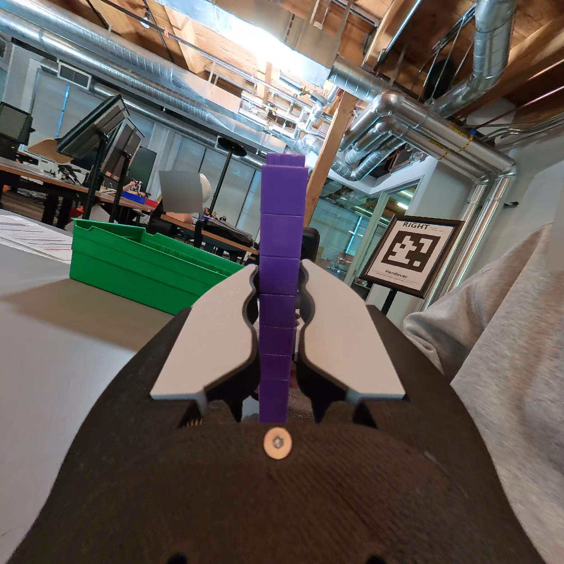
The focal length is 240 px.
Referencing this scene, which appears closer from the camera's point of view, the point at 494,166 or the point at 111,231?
the point at 111,231

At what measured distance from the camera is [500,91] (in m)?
2.211

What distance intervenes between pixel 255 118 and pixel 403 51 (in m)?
2.506

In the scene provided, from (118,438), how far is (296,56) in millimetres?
3044

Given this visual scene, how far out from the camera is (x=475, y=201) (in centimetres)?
265.8

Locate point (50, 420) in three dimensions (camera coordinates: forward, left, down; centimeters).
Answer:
(17.6, 17.2, 10.3)

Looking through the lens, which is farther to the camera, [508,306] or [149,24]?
[149,24]

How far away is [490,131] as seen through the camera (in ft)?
8.897

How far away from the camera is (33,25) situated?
4.130 metres

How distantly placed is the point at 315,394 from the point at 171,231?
81.70 inches

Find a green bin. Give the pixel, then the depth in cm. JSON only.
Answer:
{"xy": [143, 262], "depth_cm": 39.4}

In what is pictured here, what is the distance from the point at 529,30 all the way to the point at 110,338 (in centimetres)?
378.6

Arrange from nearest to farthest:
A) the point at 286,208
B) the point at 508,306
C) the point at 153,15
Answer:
the point at 286,208
the point at 508,306
the point at 153,15

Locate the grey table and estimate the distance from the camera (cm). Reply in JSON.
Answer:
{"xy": [61, 351], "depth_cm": 24.4}

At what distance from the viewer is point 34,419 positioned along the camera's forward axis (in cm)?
17.3

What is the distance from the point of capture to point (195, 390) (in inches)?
2.52

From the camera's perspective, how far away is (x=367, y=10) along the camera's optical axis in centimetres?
241.5

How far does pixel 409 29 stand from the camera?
241.5cm

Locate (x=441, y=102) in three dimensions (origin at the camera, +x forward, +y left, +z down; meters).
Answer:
(2.287, -1.540, -1.739)
